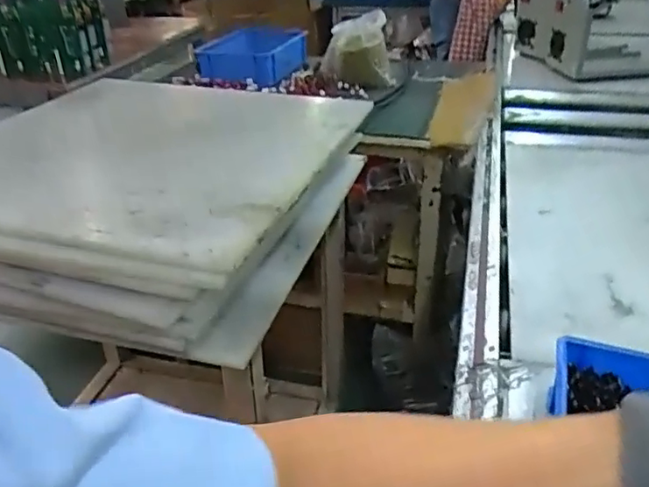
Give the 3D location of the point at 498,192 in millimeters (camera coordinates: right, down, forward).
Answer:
(286, -84, 971)

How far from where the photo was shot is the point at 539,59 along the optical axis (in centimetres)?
167.0

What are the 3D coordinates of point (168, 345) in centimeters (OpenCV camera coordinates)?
(-16.5, 10.8, 62.7)

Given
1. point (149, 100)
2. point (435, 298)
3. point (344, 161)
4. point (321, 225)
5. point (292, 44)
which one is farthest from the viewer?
point (435, 298)

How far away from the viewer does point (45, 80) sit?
122.7 cm

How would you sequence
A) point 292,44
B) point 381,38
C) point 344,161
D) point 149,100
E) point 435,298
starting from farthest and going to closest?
point 435,298
point 292,44
point 381,38
point 149,100
point 344,161

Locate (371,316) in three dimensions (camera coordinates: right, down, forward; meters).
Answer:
(0.116, 0.180, 1.452)

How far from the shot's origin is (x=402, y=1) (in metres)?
2.74

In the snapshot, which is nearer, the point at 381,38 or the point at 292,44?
the point at 381,38

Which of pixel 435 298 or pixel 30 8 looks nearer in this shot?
pixel 30 8

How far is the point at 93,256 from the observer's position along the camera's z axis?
0.65 meters

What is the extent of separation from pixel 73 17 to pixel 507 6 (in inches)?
64.88

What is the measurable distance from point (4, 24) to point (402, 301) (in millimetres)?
1032

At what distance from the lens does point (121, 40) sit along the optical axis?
1698mm

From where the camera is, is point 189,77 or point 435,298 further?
point 435,298

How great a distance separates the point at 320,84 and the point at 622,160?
2.484 feet

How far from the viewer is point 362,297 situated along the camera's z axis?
1435 millimetres

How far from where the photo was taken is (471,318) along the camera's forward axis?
658 millimetres

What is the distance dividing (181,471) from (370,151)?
95.3 centimetres

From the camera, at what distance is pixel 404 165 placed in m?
1.73

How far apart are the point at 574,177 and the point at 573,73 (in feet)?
1.93

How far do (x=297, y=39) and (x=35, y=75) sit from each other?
2.177ft

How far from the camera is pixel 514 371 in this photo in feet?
1.90
